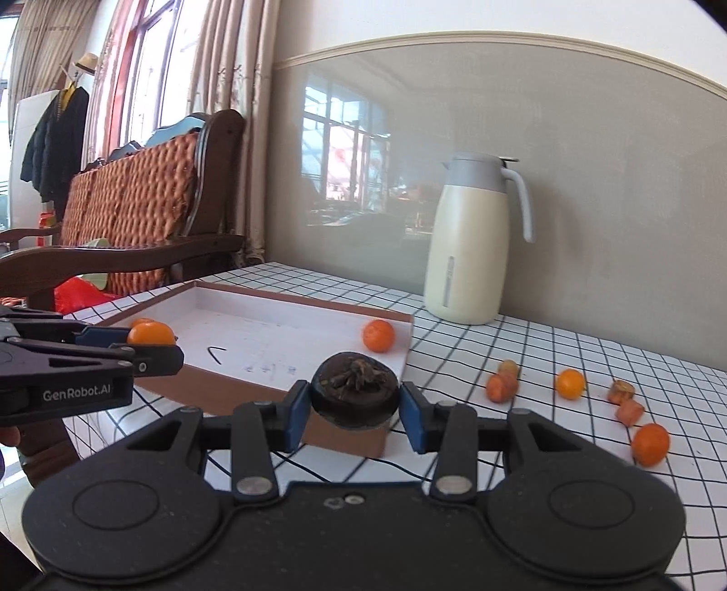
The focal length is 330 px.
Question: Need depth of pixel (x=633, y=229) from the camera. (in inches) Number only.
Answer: 17.3

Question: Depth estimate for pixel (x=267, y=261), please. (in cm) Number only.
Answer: 90.2

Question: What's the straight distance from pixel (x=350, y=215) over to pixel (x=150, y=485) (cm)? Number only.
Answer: 73.0

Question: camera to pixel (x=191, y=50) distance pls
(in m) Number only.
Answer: 1.089

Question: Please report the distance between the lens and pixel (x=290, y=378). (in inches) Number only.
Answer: 13.2

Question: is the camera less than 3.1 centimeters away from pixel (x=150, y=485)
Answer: No

